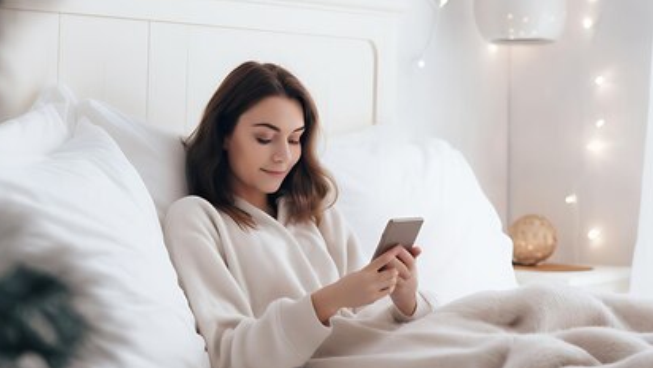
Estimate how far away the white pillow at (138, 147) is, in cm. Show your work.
Edges: (82, 100), (170, 204)
Real span ≈ 24.6 cm
Span in pixels = sqrt((170 - 82)^2 + (204 - 100)^2) = 136 px
Focal length ≈ 1100 px
Depth = focal length * real span / span in pixels = 1100 * 24.6 / 136 = 199.0 cm
